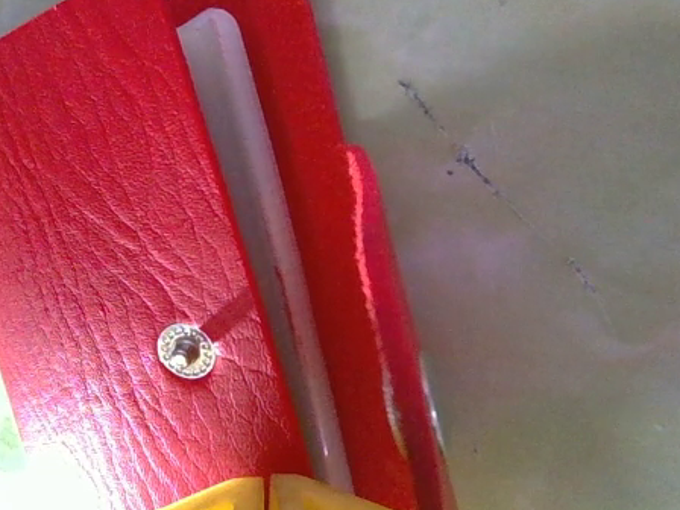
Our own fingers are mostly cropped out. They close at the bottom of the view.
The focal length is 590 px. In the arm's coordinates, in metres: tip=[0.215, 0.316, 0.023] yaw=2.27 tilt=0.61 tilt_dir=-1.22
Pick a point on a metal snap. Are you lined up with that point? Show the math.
Metal snap: at (184, 351)
Spot straight below the gripper: (307, 467)
Gap right in the picture ≈ -0.013 m
Gap up in the picture ≈ 0.025 m
Picture right, in the arm's axes = (cos(yaw), sin(yaw)) = (cos(2.27), sin(2.27)) = (-0.644, 0.765)
Picture up, in the arm's axes = (-sin(yaw), cos(yaw)) = (-0.765, -0.644)
Move = gap right × picture right + gap up × picture up = -0.013 × (-0.644, 0.765) + 0.025 × (-0.765, -0.644) = (-0.011, -0.026) m
Goal = tip + move = (0.215, 0.316) + (-0.011, -0.026) = (0.204, 0.290) m
Distance to move = √((-0.011)² + (-0.026)²) = 0.028 m
Lined up (within 0.02 m)? 0.028 ≥ 0.02, so no
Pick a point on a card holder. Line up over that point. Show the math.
Card holder: at (111, 226)
Spot straight below the gripper: (307, 467)
Gap right in the picture ≈ -0.024 m
Gap up in the picture ≈ 0.044 m
Picture right, in the arm's axes = (cos(yaw), sin(yaw)) = (cos(2.27), sin(2.27)) = (-0.644, 0.765)
Picture up, in the arm's axes = (-sin(yaw), cos(yaw)) = (-0.765, -0.644)
Move = gap right × picture right + gap up × picture up = -0.024 × (-0.644, 0.765) + 0.044 × (-0.765, -0.644) = (-0.018, -0.047) m
Goal = tip + move = (0.215, 0.316) + (-0.018, -0.047) = (0.197, 0.269) m
Distance to move = √((-0.018)² + (-0.047)²) = 0.050 m
Lined up already (within 0.02 m)? 0.050 ≥ 0.02, so no
